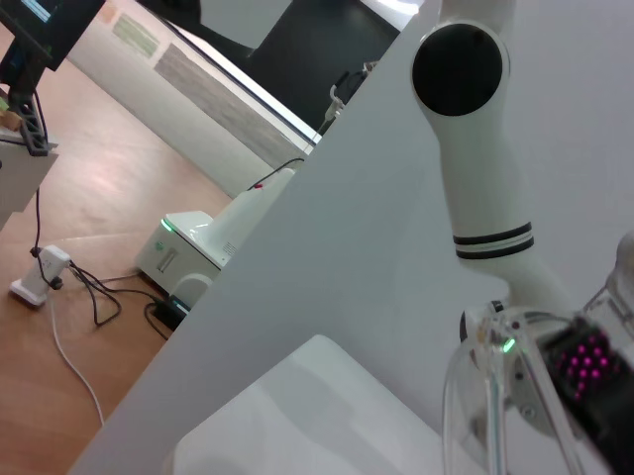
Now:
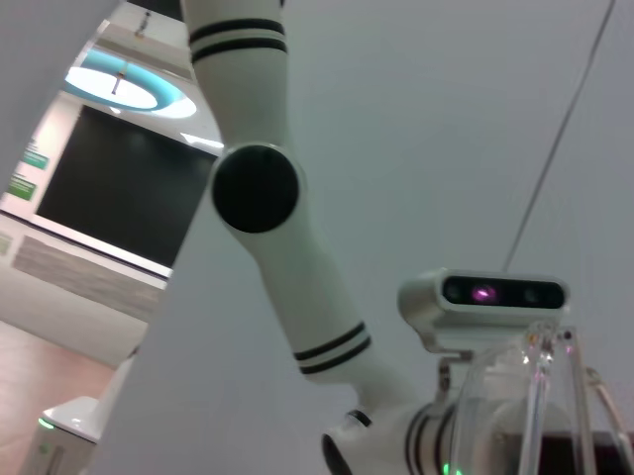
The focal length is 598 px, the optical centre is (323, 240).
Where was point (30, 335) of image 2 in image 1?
[161, 142]
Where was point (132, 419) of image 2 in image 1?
[261, 250]
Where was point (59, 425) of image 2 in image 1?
[178, 230]
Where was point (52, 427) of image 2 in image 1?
[170, 229]
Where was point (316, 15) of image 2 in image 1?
out of view
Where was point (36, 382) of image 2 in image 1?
[160, 185]
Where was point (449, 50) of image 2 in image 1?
out of view
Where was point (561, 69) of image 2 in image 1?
out of view
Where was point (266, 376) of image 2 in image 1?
[390, 250]
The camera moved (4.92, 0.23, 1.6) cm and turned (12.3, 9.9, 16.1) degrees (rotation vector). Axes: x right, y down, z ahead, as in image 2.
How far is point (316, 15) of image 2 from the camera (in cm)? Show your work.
Same point in image 1: out of view, so can't triangulate
Estimated depth ~ 79.0 cm
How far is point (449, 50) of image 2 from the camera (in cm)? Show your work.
Same point in image 1: out of view, so can't triangulate
Estimated depth ~ 77.4 cm
